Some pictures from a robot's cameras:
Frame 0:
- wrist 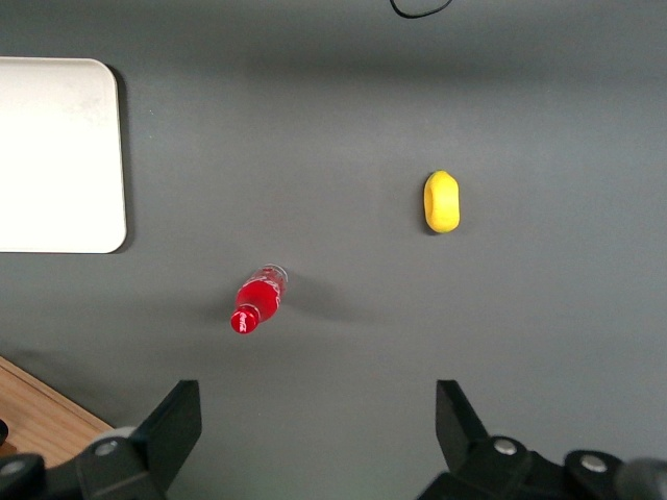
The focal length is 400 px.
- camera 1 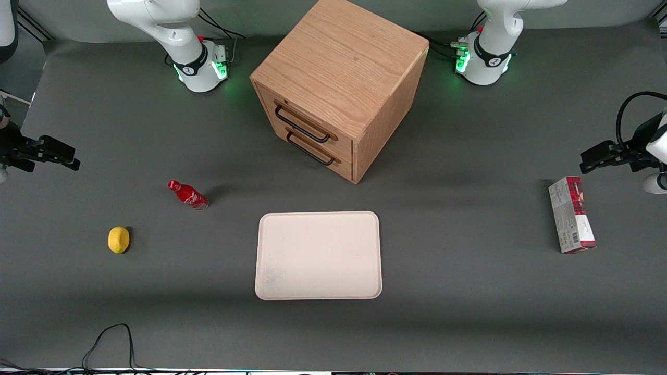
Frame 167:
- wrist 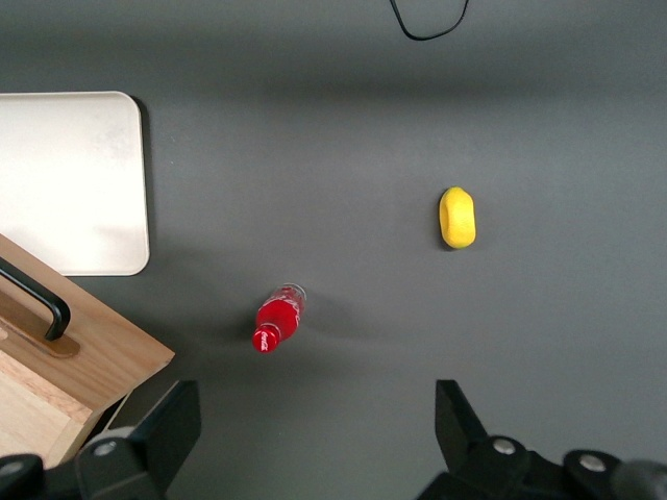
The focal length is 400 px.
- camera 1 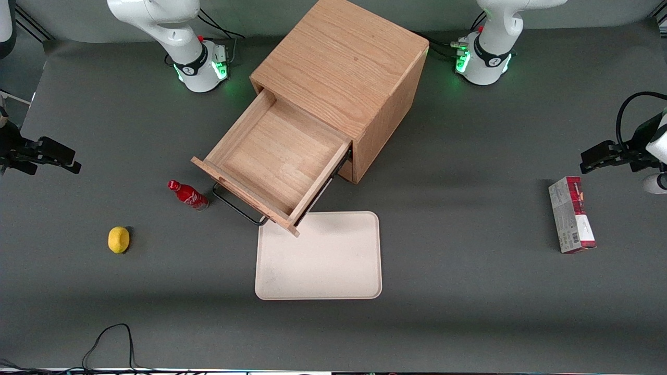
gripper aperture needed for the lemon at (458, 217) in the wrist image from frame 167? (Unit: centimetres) I'd put it at 4.8 centimetres.
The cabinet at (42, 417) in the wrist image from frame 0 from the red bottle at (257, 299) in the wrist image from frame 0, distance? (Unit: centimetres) Estimated: 40.0 centimetres.
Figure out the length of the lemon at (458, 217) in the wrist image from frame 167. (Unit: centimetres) Somewhere around 8.6 centimetres.
